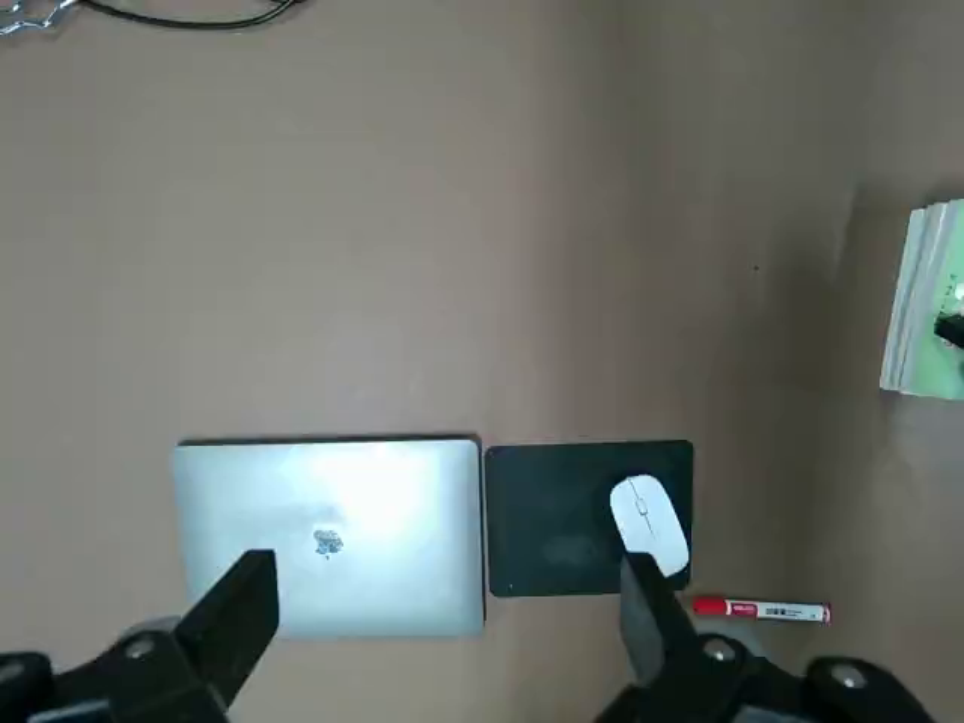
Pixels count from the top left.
> With a gradient filter shading the upper part of the frame, which of the book or the laptop receives heavier shading?
a) the book b) the laptop
a
> If you cut out the book and the laptop and pasted them in a row keeping their left-to-right order, which would be leftmost, the laptop or the book?
a) the book b) the laptop
b
> Sliding the book toward the laptop? Push it right or left, as the camera sees it?
a) left b) right
a
> If the picture loses rows of pixels from its top, does the laptop outlast the book?
a) yes b) no
a
